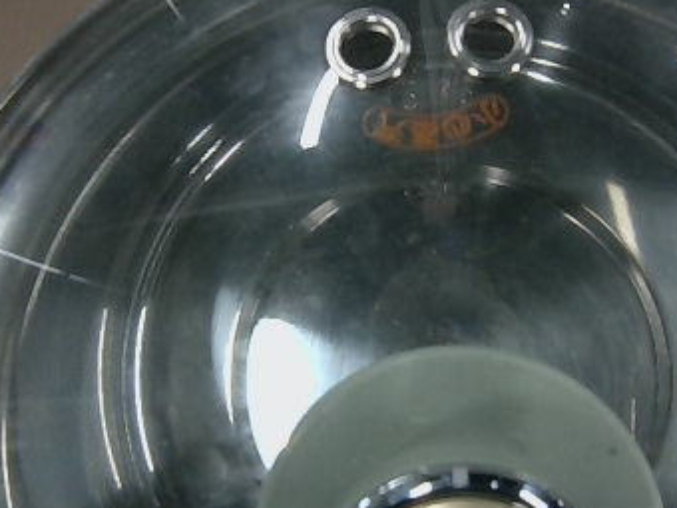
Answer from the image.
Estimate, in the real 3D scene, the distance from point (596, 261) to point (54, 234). About 147 mm.
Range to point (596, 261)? About 262 mm.
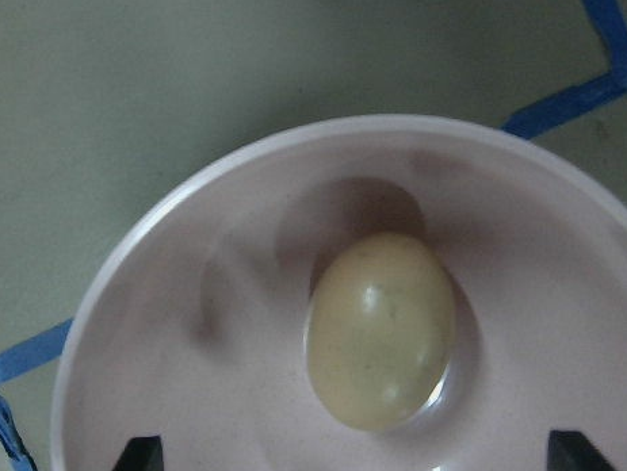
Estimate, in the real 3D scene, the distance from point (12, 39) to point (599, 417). About 206 mm.
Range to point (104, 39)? About 194 mm.
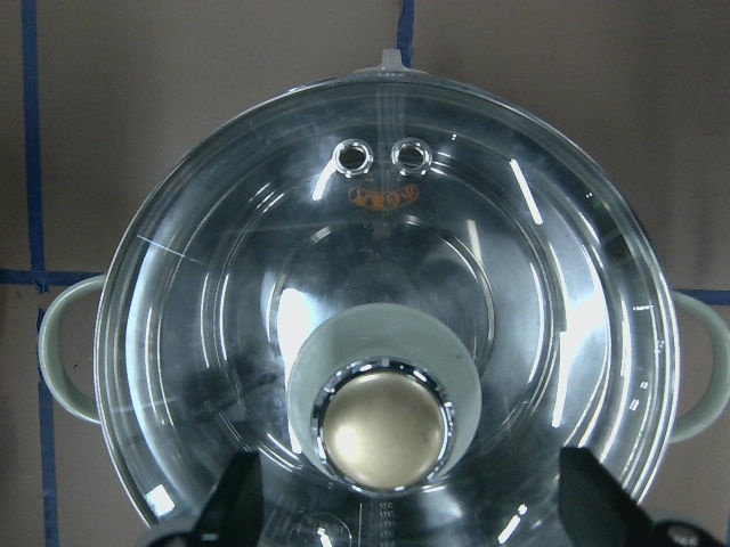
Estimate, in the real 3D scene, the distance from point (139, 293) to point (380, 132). About 120 mm.
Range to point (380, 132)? About 217 mm.
